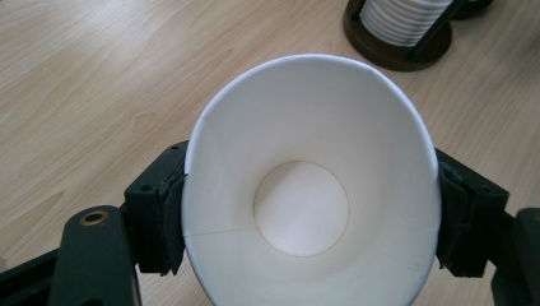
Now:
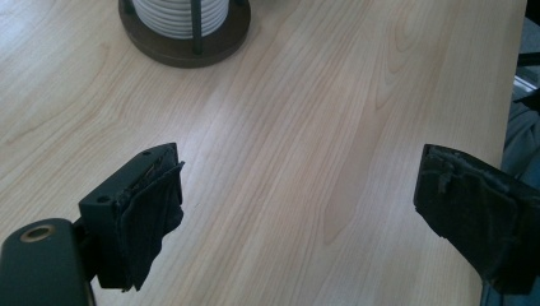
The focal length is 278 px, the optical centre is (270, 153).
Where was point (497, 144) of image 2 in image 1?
out of view
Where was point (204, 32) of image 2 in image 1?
[417, 42]
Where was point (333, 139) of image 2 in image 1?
[526, 156]
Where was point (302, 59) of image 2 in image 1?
[493, 79]
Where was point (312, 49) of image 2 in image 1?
[502, 72]
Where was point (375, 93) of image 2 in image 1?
out of view
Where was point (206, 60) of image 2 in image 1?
[414, 66]
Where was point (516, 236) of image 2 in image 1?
on the gripper
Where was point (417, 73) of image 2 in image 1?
out of view
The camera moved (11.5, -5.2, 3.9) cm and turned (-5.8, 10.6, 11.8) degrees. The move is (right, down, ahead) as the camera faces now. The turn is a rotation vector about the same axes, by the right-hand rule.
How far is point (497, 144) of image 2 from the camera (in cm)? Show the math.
Match in image 1: out of view, so can't triangulate
Depth by eye ≈ 25.9 cm
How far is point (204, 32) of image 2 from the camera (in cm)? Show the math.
Match in image 1: (417, 42)
Lens distortion: small
With the camera's turn undone = (417, 42) rotated by (5.8, -10.6, -11.8) degrees = (335, -5)
Parallax in x = 335 − 204 = 131 px
Pixels from centre = 335 − 270 = 65 px
Depth = (focal length × move right − pixels from centre × move ahead) / parallax = (278 × 11.5 − 65 × 3.9) / 131 = (3197 − 253.5) / 131 = 2943.5 / 131 = 22.5 cm
